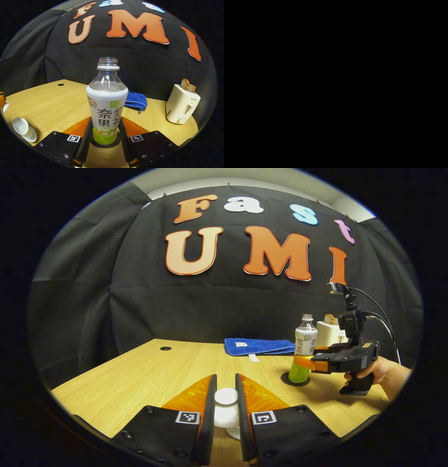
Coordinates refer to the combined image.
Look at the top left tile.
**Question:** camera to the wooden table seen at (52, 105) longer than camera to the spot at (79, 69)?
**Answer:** no

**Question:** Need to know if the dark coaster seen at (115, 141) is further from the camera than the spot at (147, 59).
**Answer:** no

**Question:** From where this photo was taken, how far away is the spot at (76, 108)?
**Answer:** 22 cm

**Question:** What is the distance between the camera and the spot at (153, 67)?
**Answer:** 30 cm

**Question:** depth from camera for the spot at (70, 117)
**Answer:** 17 cm

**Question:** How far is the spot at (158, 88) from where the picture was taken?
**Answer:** 32 cm

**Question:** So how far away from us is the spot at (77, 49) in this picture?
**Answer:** 41 cm

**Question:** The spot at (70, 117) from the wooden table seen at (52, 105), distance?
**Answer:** 11 cm

